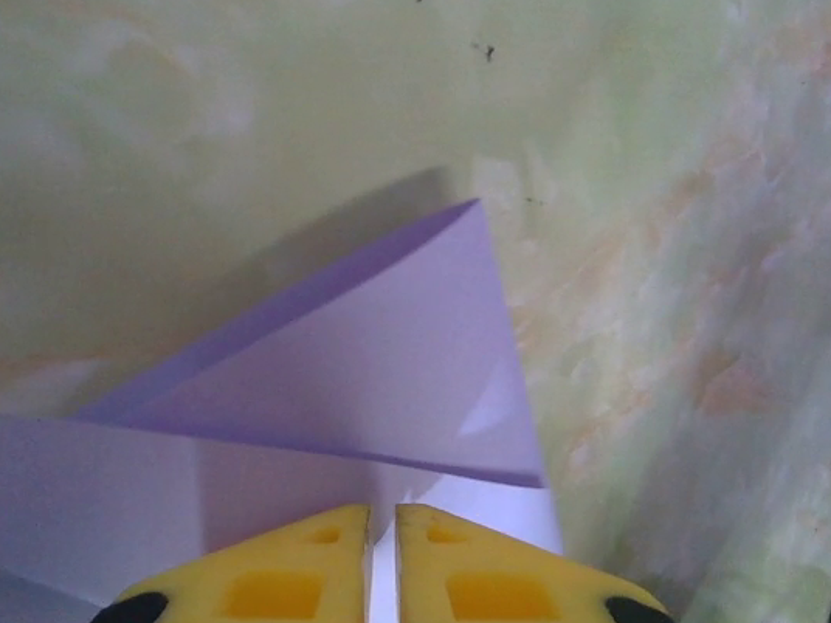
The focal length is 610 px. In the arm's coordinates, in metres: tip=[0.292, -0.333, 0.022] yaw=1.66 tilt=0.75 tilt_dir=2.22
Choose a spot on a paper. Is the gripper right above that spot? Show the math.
Paper: at (368, 386)
Going straight down, the gripper lands at: (383, 495)
Gap right in the image ≈ -0.003 m
Gap up in the image ≈ 0.018 m
Image right, in the arm's axes = (cos(yaw), sin(yaw)) = (cos(1.66), sin(1.66)) = (-0.089, 0.996)
Image up, in the arm's axes = (-sin(yaw), cos(yaw)) = (-0.996, -0.089)
Move = gap right × image right + gap up × image up = -0.003 × (-0.089, 0.996) + 0.018 × (-0.996, -0.089) = (-0.018, -0.005) m
Target = tip + move = (0.292, -0.333) + (-0.018, -0.005) = (0.274, -0.338) m
Distance to move = √((-0.018)² + (-0.005)²) = 0.019 m
Lined up (within 0.02 m)? 0.019 < 0.02, so yes
